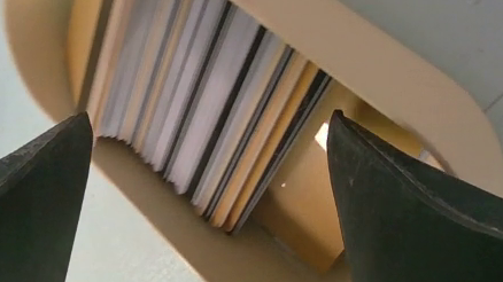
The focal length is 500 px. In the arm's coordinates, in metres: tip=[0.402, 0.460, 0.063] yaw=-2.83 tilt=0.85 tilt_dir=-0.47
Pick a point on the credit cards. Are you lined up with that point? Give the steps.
Credit cards: at (203, 92)
Spot straight below the gripper: (229, 113)
Offset right in the picture ~ -0.010 m
Offset up in the picture ~ 0.005 m
Picture right, in the arm's axes = (cos(yaw), sin(yaw)) = (cos(-2.83), sin(-2.83)) = (-0.952, -0.307)
Picture up, in the arm's axes = (-sin(yaw), cos(yaw)) = (0.307, -0.952)
Move = offset right * picture right + offset up * picture up = -0.010 * (-0.952, -0.307) + 0.005 * (0.307, -0.952) = (0.011, -0.002) m
Goal = tip + move = (0.402, 0.460) + (0.011, -0.002) = (0.413, 0.458) m
Distance to move = sqrt(0.011**2 + (-0.002)**2) = 0.011 m
Lined up (within 0.02 m)? 0.011 < 0.02, so yes
